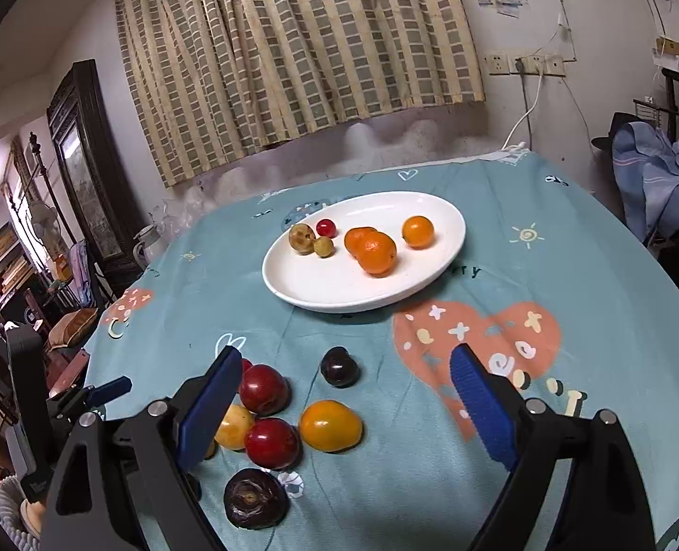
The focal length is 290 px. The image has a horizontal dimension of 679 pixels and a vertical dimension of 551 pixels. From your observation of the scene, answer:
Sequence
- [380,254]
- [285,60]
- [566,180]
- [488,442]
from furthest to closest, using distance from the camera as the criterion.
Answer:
[285,60] → [566,180] → [380,254] → [488,442]

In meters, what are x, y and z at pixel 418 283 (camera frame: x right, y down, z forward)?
(0.070, 0.007, 0.248)

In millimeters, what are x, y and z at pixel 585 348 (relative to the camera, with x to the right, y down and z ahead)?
(191, 58, 156)

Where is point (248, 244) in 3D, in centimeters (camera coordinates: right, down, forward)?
(-16.6, -5.5, 50.1)

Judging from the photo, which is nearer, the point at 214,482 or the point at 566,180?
the point at 214,482

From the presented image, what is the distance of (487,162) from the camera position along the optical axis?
0.488m

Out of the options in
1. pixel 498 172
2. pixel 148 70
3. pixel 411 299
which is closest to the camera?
pixel 411 299

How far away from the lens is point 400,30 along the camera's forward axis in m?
0.625

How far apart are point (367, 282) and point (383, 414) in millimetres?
160

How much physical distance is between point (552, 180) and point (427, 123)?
2.311ft

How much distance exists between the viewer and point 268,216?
58.3 cm

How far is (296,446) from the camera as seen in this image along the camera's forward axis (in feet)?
0.577

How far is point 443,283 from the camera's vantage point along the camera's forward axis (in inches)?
11.09

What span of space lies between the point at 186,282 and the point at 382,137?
0.876 m

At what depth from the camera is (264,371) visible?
0.217 meters

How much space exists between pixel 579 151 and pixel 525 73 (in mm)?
393

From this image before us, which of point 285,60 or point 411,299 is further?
point 285,60

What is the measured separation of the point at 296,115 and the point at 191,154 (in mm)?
567

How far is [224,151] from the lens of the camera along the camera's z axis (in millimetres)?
1112

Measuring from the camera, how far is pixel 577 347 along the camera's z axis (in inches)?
6.32

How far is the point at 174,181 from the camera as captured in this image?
1.205 metres

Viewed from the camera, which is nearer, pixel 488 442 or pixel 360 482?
pixel 488 442

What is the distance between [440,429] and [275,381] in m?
0.130
